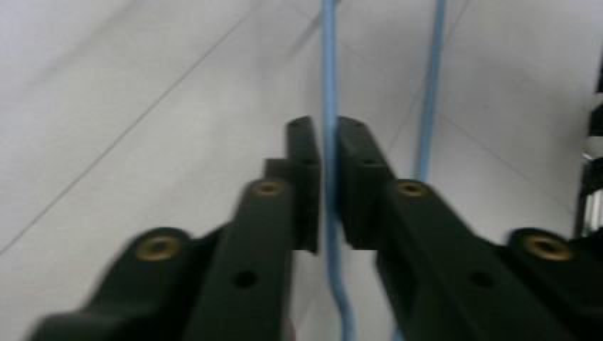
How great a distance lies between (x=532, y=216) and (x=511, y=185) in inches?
0.73

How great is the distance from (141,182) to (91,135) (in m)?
0.025

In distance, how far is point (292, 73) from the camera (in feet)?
0.474

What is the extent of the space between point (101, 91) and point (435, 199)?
0.123 metres

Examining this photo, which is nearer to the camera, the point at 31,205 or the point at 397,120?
the point at 31,205

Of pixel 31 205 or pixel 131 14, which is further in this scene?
pixel 131 14

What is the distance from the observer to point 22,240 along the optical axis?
95 millimetres

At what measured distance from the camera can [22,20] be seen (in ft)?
0.386

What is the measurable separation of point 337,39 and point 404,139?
6.3 cm

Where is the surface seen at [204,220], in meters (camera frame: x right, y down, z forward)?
(-0.035, 0.019, 0.112)

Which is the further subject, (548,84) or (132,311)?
(548,84)

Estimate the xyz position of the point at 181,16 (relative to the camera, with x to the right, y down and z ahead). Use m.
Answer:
(-0.054, -0.069, 0.138)

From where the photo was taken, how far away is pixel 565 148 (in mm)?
180

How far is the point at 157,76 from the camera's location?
12.5 centimetres

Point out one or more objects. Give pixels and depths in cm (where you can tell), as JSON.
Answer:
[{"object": "table", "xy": [142, 107], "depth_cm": 12.0}, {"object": "hanger", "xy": [329, 85]}]

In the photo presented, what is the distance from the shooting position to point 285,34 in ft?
0.494

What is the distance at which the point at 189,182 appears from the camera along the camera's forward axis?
11.5 centimetres

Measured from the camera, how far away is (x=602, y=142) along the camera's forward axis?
0.190 metres
